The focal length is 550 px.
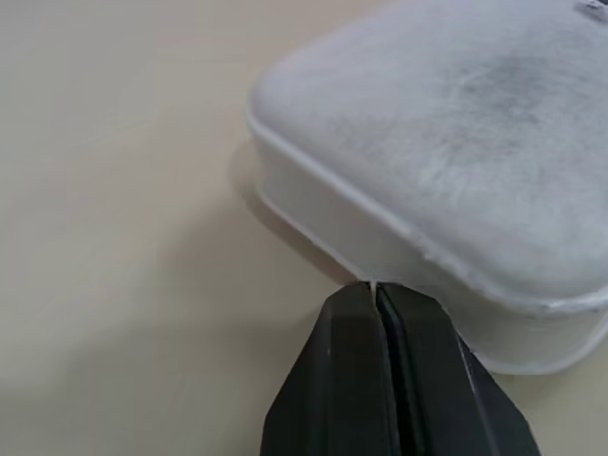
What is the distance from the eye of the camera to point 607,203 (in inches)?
3.34

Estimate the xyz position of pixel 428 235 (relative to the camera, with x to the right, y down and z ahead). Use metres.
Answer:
(0.020, 0.001, 0.087)

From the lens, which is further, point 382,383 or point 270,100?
point 270,100

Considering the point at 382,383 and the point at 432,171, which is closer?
the point at 382,383

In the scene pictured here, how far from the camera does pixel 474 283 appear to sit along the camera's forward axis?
0.083 metres

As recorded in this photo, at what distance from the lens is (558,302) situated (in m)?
0.077

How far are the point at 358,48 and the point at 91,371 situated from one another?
0.281 feet

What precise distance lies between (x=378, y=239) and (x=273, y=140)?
2.8 cm

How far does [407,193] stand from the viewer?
90 millimetres

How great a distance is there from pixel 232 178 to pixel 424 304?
76 mm

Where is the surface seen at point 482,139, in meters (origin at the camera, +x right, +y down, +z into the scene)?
(0.031, -0.016, 0.096)

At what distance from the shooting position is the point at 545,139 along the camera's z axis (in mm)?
95

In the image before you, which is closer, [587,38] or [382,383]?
[382,383]

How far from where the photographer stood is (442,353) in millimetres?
67

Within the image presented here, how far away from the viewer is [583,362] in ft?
0.333

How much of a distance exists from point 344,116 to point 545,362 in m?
0.058

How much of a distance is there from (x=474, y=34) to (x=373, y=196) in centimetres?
5.0

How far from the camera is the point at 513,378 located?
102 mm

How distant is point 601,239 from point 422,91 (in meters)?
0.044

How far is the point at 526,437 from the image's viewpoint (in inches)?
2.38

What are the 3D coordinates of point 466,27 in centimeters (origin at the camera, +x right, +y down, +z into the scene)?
(3.5, -4.4, 12.1)
